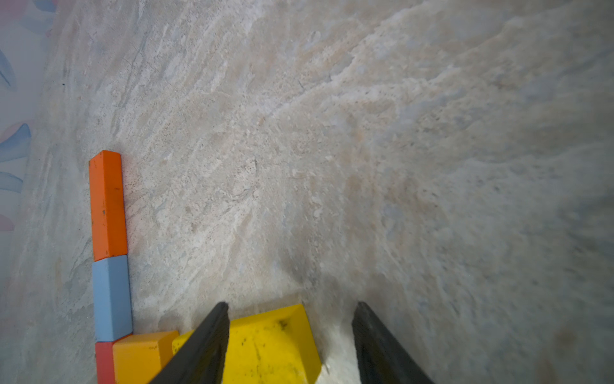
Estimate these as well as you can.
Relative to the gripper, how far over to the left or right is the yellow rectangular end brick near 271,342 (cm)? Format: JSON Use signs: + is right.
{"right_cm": -1.1}
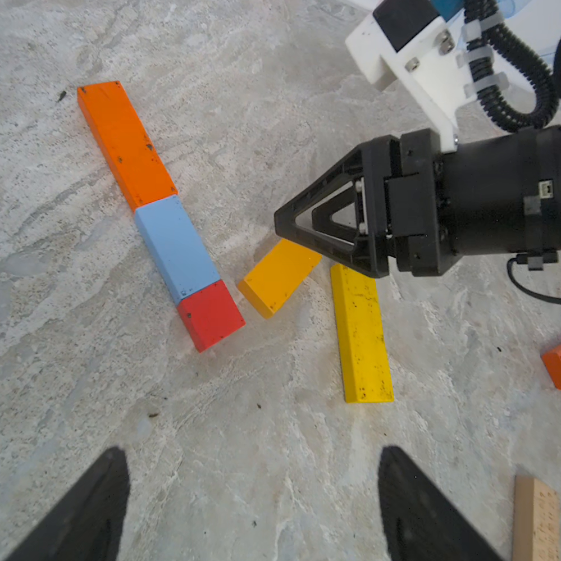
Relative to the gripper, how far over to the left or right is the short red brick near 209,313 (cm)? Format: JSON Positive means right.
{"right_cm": -2.7}
